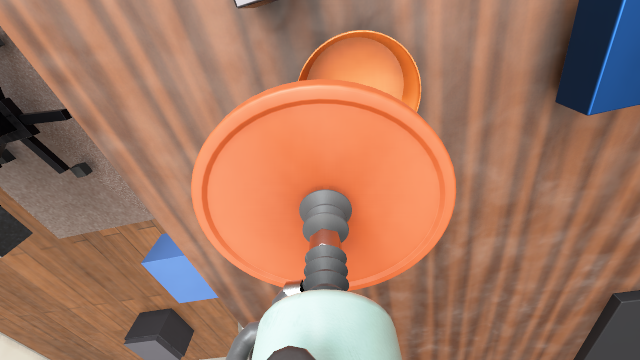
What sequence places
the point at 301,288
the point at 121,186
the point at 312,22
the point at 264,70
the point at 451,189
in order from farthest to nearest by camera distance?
1. the point at 121,186
2. the point at 264,70
3. the point at 312,22
4. the point at 451,189
5. the point at 301,288

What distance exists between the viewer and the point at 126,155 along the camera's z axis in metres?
0.33

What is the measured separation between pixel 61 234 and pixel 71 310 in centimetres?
85.3

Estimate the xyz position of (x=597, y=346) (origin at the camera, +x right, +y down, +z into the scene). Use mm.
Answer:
(568, 341, 536)

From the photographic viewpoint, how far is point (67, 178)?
123.8cm

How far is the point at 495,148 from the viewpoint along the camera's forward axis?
1.024 ft

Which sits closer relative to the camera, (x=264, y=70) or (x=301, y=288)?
(x=301, y=288)

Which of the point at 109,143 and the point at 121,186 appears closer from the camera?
the point at 109,143

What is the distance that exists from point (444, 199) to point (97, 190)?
162.3 centimetres

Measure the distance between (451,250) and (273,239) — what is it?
366 millimetres

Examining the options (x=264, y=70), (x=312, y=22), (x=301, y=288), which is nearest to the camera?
(x=301, y=288)

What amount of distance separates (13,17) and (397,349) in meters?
0.40

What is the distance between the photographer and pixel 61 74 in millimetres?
272

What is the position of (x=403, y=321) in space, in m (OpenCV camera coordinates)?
(0.168, 0.285, 0.527)

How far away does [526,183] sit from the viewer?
13.35 inches

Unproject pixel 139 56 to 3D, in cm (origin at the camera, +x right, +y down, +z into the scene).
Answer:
(-18.0, -12.3, 26.2)

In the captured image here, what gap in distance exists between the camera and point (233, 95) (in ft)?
0.93

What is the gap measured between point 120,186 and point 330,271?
59.75 inches

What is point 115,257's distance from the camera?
1.56 m

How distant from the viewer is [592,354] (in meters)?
0.56

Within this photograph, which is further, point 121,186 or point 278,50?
point 121,186

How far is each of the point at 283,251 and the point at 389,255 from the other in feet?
0.19

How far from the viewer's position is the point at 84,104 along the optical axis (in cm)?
29.0
